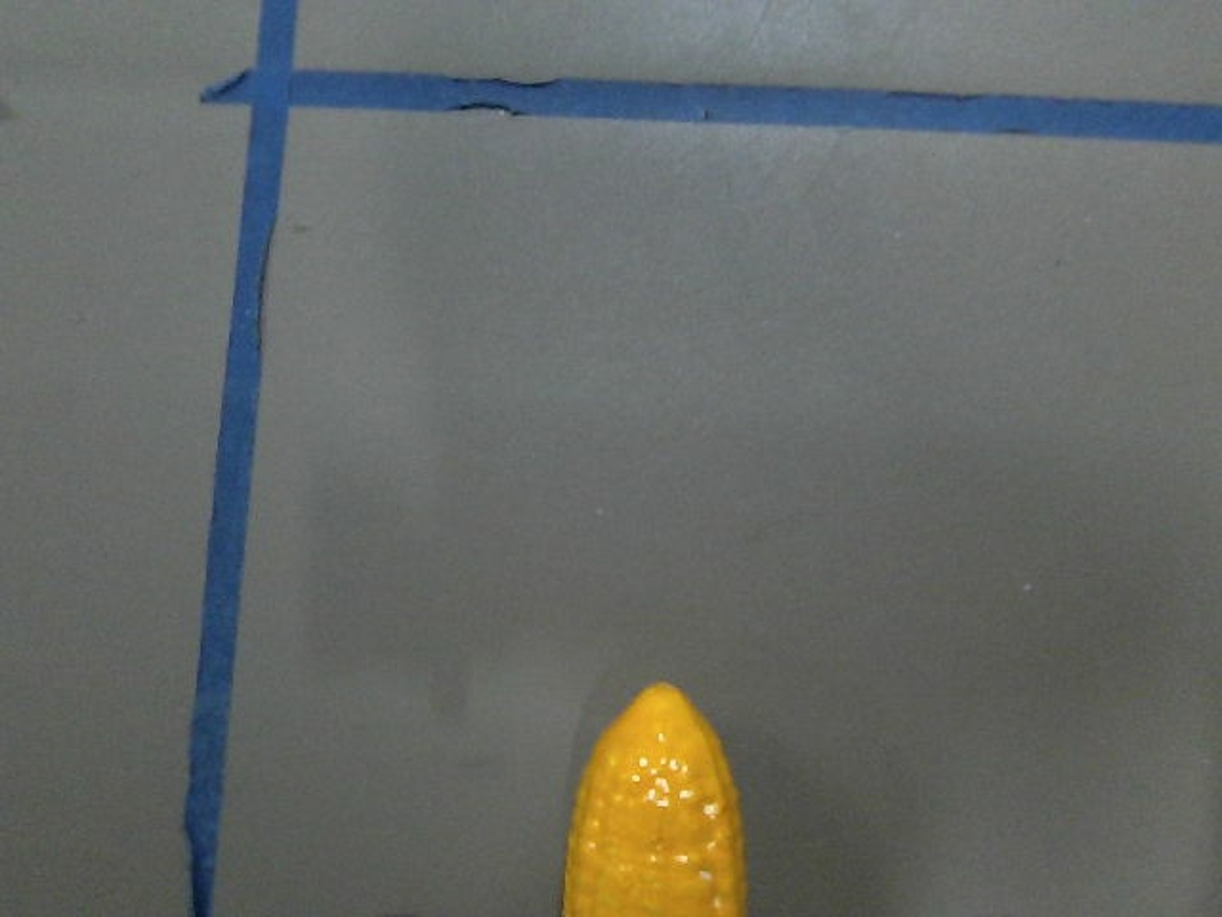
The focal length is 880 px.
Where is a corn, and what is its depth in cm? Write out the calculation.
Location: (655, 839)
Edges: (577, 800), (737, 800)
Span in pixels = 737 - 577 = 160 px
True span ≈ 3.4 cm
Depth = focal length * true span / span in pixels = 880 * 3.4 / 160 = 18.7 cm
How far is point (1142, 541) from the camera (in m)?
0.215
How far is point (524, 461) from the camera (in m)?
0.224
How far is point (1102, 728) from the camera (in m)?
0.214
